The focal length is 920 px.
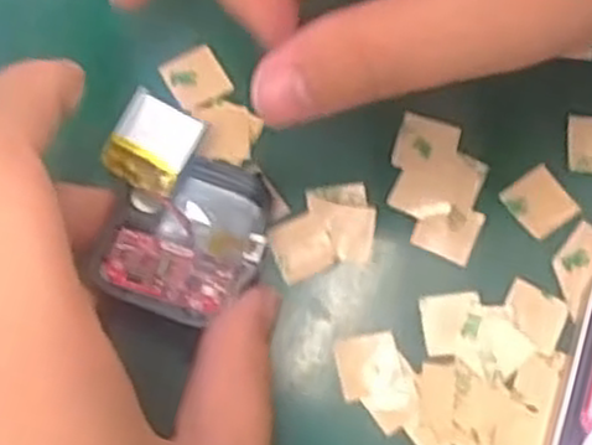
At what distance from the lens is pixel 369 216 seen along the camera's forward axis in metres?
0.237

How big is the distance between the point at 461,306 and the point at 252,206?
0.190 feet

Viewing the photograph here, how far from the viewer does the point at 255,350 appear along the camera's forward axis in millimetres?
207

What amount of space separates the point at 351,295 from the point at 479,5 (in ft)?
0.261

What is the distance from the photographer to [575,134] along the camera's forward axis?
24.8 centimetres

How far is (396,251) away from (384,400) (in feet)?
0.126

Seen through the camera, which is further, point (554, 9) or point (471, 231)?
point (471, 231)

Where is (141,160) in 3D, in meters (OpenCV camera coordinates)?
(-0.038, -0.015, 0.222)

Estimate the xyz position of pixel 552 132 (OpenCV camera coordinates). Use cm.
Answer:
(6.7, -2.4, 24.8)

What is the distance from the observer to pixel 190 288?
0.716ft

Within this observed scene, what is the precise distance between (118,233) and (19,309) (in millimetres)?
76

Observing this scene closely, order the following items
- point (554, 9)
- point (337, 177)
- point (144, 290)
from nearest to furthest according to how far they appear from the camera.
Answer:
point (554, 9) → point (144, 290) → point (337, 177)

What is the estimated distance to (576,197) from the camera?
0.797ft

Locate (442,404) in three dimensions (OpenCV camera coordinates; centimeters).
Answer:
(3.5, 4.4, 22.2)

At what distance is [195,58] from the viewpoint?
249 mm

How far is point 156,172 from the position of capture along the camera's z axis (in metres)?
0.221

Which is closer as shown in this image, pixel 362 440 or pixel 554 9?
pixel 554 9

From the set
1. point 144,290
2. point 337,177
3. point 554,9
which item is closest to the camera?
point 554,9

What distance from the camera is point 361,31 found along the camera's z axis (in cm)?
19.1

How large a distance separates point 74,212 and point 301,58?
0.066 m

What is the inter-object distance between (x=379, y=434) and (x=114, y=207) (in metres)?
0.085

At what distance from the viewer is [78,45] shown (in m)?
0.258

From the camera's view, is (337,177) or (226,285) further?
(337,177)
